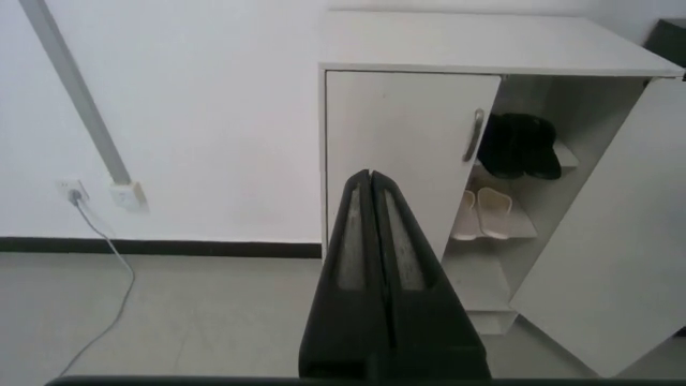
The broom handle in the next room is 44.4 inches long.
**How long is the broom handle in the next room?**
44.4 inches

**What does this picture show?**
A gripper points toward a white cabinet with one door open, showing dark and pale pink footwear on its shelves, next to a white wall with a cable plugged into it.

**Looking at this photo, what's the depth of the open door @ (x=616, y=247)? Answer in cm.**
58 cm

**Which is nearest the camera out of point (x=428, y=80) and point (x=165, y=35)?**
point (x=428, y=80)

**What distance separates point (x=428, y=80) from the open door @ (x=616, y=247)? Answer in cm.**
44 cm

